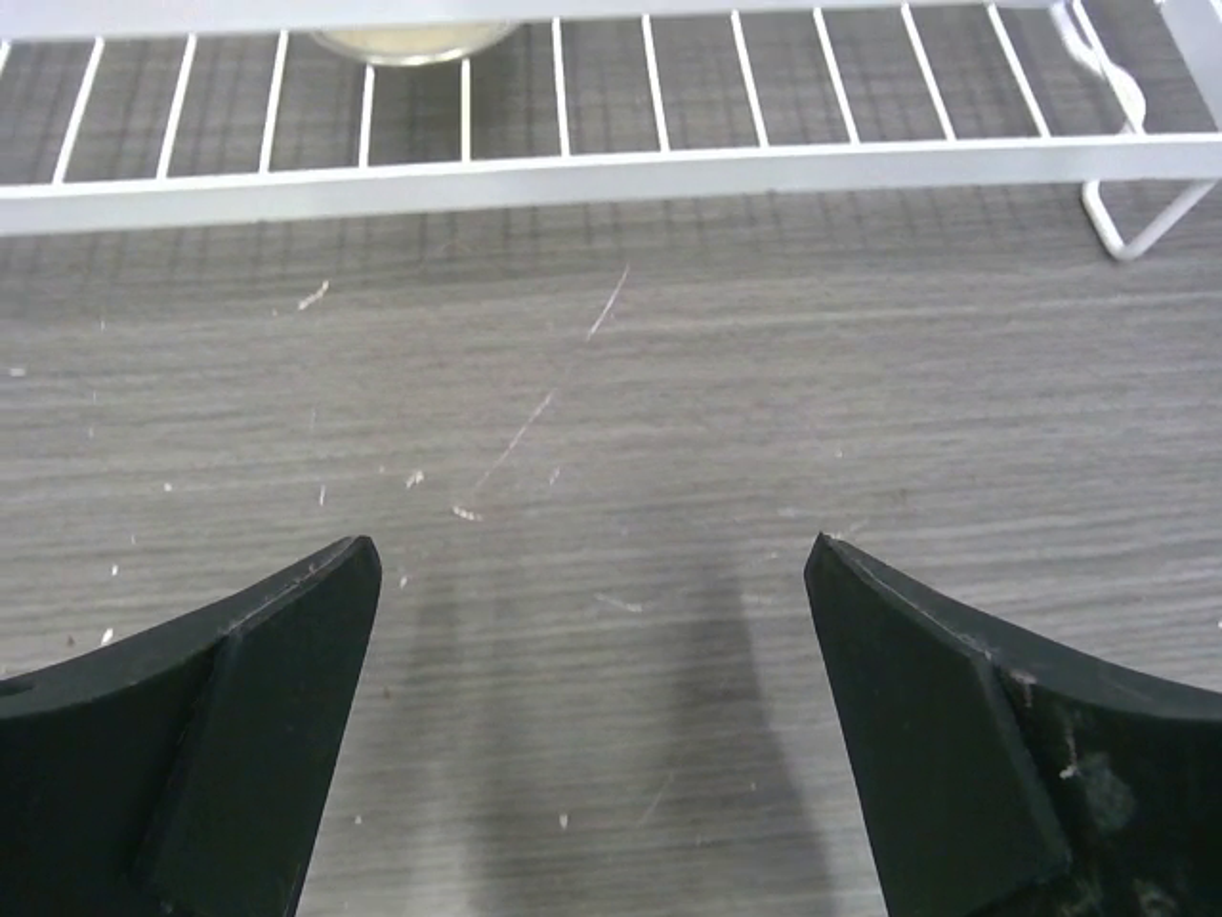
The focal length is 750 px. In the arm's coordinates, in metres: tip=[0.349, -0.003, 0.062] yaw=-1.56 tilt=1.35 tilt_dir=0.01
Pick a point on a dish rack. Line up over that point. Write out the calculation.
Dish rack: pixel (48, 199)
Going straight down, the gripper lands at: (588, 623)
Error right in the image ≈ -0.129 m
Error up in the image ≈ 0.084 m
Image right, in the arm's axes = (cos(yaw), sin(yaw)) = (cos(-1.56), sin(-1.56)) = (0.011, -1.000)
Image up, in the arm's axes = (-sin(yaw), cos(yaw)) = (1.000, 0.011)
Move = error right × image right + error up × image up = -0.129 × (0.011, -1.000) + 0.084 × (1.000, 0.011) = (0.083, 0.130) m
New position = tip + move = (0.349, -0.003) + (0.083, 0.130) = (0.432, 0.127) m
Distance to move = √(0.083² + 0.130²) = 0.154 m
Lined up to begin with (within 0.02 m)? 0.154 ≥ 0.02, so no
